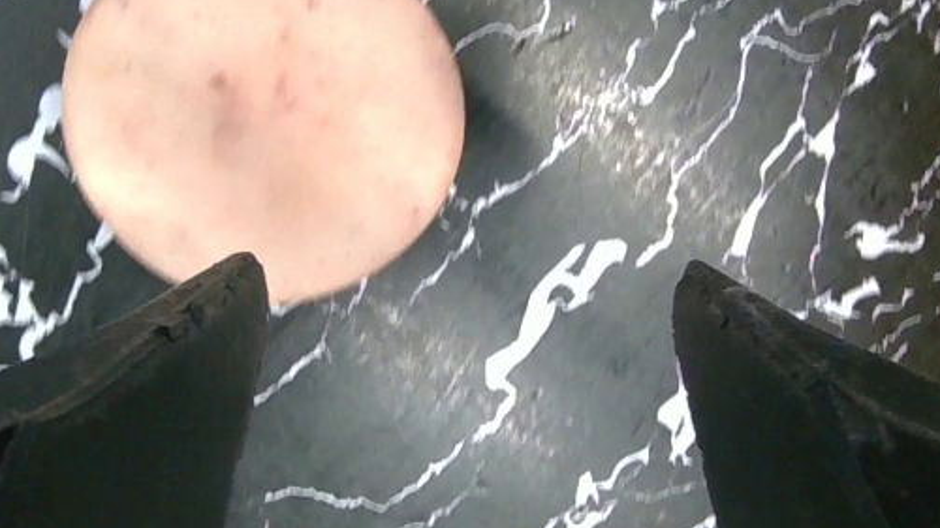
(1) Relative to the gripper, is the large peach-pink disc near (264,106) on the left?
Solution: Yes.
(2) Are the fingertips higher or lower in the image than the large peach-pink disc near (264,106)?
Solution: Lower.
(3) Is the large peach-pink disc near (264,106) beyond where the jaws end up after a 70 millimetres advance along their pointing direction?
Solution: No.
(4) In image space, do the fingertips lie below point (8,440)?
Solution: No.
